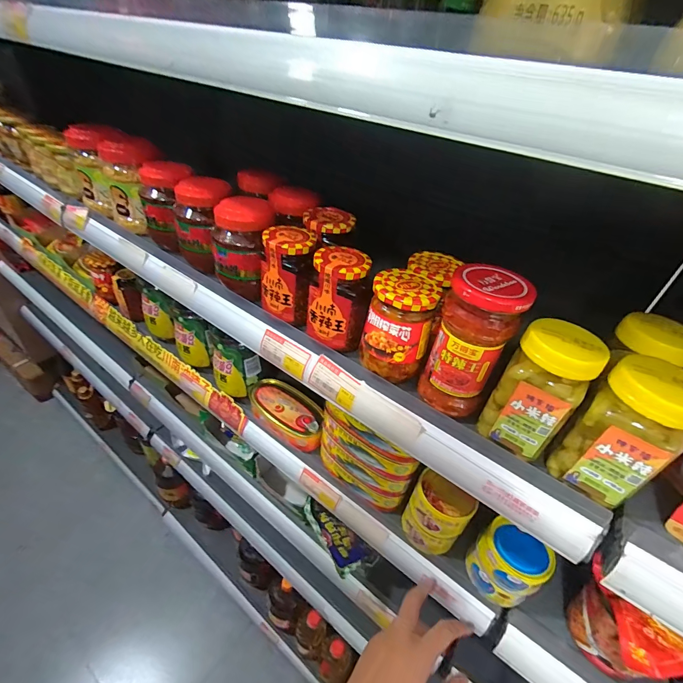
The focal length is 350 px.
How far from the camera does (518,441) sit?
0.305m

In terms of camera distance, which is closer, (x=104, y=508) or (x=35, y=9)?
(x=35, y=9)

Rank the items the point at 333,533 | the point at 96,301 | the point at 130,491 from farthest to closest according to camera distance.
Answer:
the point at 130,491, the point at 96,301, the point at 333,533

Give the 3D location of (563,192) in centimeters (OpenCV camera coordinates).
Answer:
(33.0, -22.1, 52.4)

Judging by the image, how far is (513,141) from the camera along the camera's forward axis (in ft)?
0.604

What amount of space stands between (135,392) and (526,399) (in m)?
0.967

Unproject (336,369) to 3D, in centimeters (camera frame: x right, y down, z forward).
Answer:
(-0.5, 3.1, 38.2)

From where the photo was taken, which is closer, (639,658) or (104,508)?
(639,658)

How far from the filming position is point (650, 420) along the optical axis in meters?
0.246

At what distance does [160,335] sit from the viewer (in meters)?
0.709

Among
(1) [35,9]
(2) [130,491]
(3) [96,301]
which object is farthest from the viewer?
(2) [130,491]

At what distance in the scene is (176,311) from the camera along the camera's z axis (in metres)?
0.605

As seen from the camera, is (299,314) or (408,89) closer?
(408,89)

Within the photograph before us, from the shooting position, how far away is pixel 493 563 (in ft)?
1.300

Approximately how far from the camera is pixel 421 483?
0.430 metres

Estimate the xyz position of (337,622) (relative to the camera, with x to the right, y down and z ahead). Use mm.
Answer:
(-8, 656, 824)

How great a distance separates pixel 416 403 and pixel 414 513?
16.0 cm

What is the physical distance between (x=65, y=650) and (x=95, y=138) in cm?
156.6

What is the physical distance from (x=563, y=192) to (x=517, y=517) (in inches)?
18.47

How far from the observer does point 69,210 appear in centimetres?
64.3

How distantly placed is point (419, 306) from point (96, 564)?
1770 mm

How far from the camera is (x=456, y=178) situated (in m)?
0.580

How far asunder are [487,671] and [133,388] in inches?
37.77
